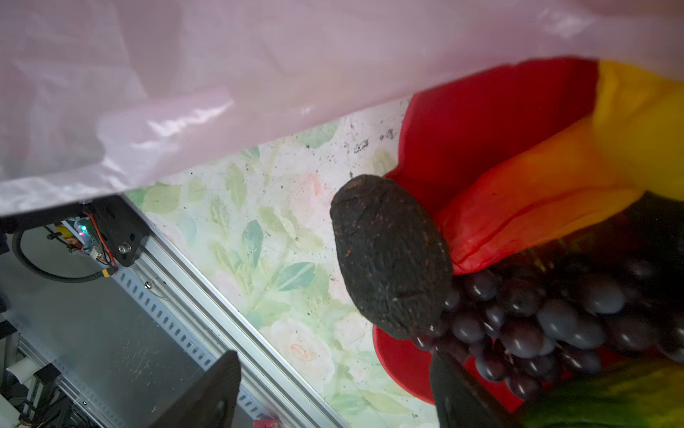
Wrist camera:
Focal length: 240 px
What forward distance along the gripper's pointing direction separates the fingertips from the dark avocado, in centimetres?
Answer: 2.2 cm
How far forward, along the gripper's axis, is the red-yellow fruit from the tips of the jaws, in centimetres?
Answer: 4.9 cm
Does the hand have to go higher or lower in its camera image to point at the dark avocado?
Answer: Up
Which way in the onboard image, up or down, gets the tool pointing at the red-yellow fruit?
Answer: Up
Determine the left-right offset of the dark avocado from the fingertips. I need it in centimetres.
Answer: 2.2 cm to the right
